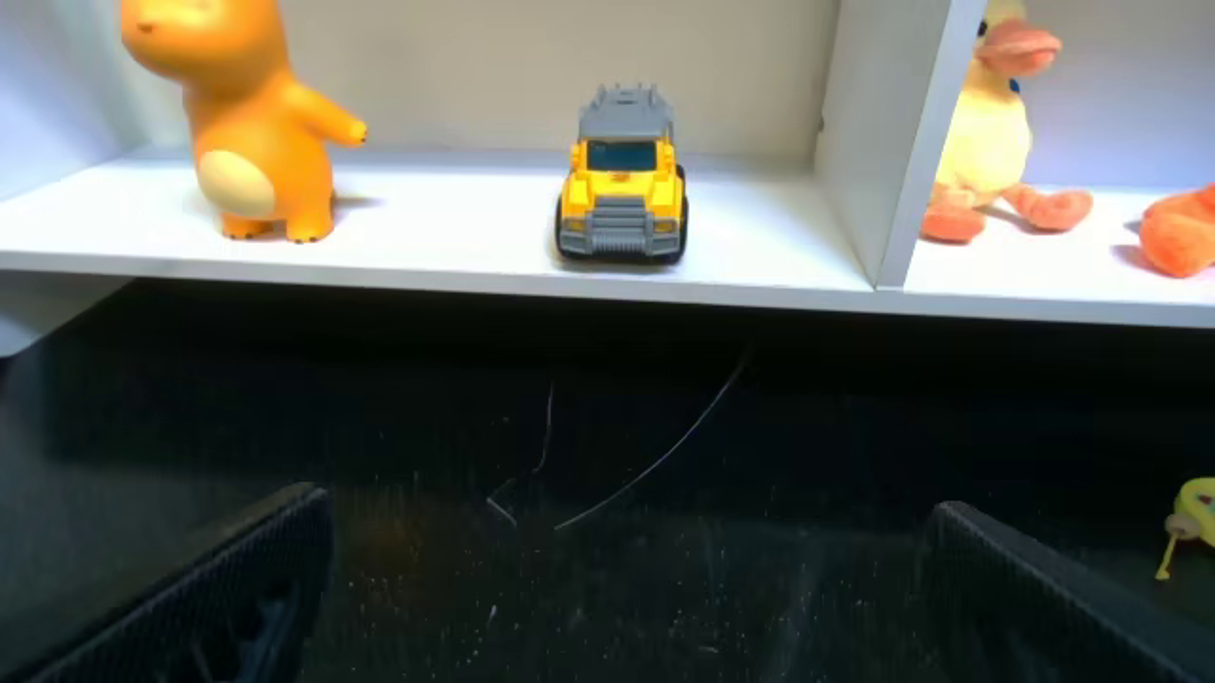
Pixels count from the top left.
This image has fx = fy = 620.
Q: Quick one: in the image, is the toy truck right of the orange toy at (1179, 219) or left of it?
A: left
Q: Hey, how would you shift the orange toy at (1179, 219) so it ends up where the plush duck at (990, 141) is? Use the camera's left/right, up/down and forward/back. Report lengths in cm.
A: left: 6.0; up: 4.9; forward: 4.0
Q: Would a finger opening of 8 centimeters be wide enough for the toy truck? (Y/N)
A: Y
